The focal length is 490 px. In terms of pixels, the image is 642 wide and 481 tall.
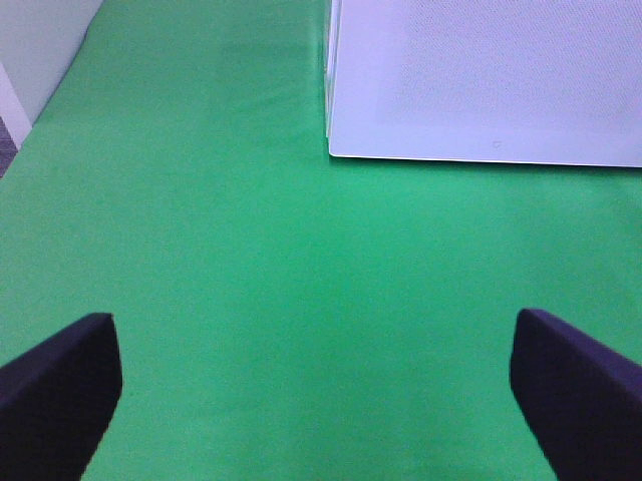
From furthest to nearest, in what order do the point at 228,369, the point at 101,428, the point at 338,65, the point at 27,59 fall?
the point at 27,59
the point at 338,65
the point at 228,369
the point at 101,428

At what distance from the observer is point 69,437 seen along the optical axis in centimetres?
9.8

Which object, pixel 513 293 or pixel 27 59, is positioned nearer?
pixel 513 293

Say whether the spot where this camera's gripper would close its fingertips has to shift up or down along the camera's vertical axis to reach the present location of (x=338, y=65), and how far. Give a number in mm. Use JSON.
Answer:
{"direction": "up", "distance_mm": 173}

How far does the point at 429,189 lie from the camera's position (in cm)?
52.3

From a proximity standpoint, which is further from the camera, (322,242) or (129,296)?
(322,242)

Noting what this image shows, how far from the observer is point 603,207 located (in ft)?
1.677

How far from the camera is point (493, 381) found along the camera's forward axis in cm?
38.3

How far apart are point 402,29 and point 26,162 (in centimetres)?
41.2

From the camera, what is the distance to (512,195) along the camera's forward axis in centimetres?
51.9

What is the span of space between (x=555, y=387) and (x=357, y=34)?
1.256 feet

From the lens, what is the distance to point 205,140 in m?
0.567

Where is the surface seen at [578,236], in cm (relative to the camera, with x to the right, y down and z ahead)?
(25.1, 1.8, 48.4)

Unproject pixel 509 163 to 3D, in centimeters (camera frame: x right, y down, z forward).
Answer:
(21.1, -6.1, 55.2)

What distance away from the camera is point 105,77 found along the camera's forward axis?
644mm

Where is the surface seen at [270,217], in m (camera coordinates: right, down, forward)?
(-0.048, -0.001, 0.490)

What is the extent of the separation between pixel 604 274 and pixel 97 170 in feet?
1.671

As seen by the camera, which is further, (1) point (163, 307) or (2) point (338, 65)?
(2) point (338, 65)

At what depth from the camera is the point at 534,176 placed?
0.540m

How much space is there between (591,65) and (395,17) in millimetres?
191

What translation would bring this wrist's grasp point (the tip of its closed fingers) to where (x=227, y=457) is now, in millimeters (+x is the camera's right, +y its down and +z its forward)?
(-63, 131, 220)

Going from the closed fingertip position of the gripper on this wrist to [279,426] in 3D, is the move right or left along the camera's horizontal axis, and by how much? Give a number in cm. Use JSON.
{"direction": "left", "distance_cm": 2.8}

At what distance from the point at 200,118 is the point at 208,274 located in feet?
0.756

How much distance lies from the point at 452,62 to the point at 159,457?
0.400 metres

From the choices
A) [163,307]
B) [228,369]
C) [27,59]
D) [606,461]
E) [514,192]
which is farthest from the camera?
[27,59]

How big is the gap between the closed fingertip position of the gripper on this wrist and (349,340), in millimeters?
291

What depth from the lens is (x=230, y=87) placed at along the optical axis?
2.091 feet
